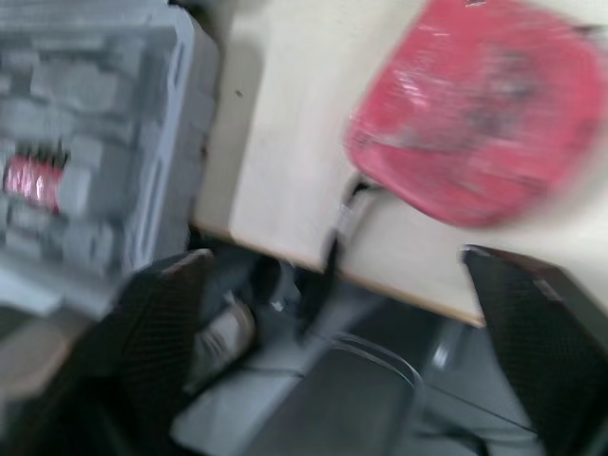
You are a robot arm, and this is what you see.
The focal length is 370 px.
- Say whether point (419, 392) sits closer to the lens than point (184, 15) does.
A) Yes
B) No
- B) No
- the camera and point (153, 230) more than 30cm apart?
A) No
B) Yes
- A) No
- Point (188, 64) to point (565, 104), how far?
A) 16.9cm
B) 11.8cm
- B) 11.8cm
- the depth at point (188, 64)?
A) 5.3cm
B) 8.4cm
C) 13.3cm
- C) 13.3cm
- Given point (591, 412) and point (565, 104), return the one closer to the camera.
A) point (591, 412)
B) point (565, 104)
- A) point (591, 412)
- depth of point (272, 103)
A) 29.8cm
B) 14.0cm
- B) 14.0cm
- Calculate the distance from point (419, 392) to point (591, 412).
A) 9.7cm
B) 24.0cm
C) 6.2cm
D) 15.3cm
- B) 24.0cm
